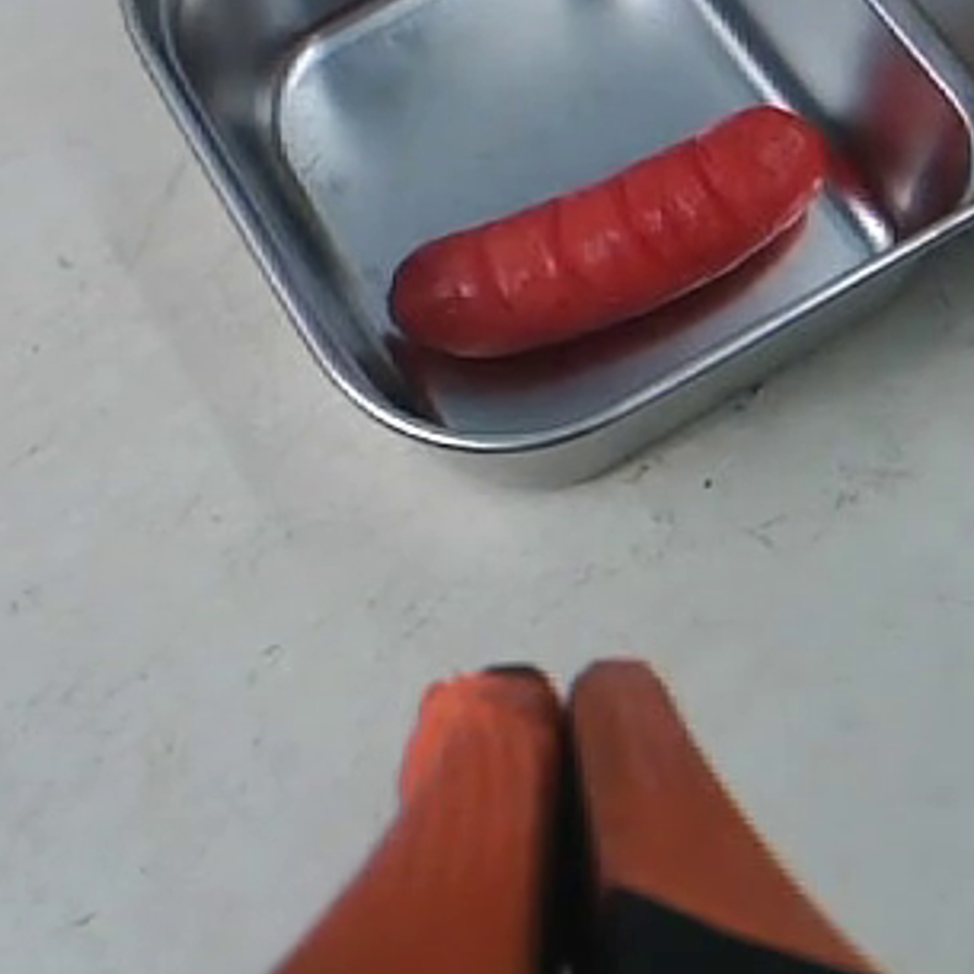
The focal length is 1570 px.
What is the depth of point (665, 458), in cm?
32.2
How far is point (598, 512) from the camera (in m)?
0.319
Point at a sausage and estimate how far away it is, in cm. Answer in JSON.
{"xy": [554, 273], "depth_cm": 31.2}
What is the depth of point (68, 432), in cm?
33.2
